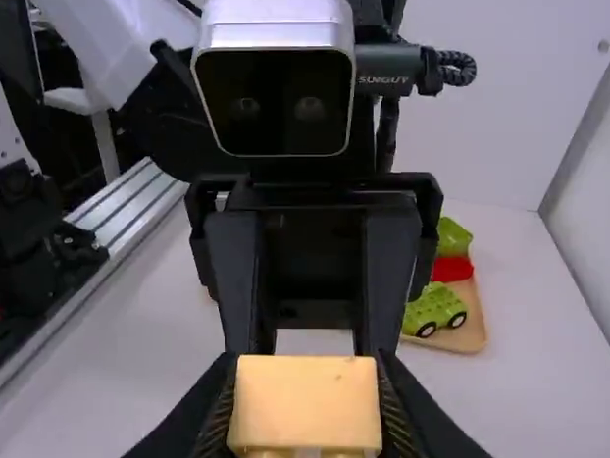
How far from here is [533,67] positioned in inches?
25.12

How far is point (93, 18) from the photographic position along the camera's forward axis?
20.8 centimetres

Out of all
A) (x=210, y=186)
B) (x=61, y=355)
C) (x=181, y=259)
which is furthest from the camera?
(x=181, y=259)

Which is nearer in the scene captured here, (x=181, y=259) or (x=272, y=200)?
(x=272, y=200)

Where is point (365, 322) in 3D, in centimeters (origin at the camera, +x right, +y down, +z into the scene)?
(1.8, 2.8, 11.4)

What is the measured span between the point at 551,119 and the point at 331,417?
773 mm

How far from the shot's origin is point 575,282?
602mm

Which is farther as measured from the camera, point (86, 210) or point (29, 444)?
point (86, 210)

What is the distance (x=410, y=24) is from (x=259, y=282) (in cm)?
65.8

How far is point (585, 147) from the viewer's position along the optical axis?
688mm

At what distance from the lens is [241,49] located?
9.4 cm

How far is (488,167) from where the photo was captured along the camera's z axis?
74.5cm

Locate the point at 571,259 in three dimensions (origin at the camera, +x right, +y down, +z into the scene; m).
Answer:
(0.469, 0.054, 0.667)

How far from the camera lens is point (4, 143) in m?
0.329

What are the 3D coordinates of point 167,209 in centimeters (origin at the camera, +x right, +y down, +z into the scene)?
(-23.2, -3.3, 64.9)

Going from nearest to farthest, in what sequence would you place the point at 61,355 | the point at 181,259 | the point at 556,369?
the point at 61,355, the point at 556,369, the point at 181,259

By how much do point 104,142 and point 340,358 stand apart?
128.3 centimetres

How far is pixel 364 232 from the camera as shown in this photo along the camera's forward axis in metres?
0.130

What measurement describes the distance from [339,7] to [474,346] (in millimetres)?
478

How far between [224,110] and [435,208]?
0.088m

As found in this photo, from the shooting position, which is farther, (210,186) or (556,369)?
(556,369)

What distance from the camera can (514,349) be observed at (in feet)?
1.587

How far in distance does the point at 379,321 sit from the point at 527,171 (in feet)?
2.474
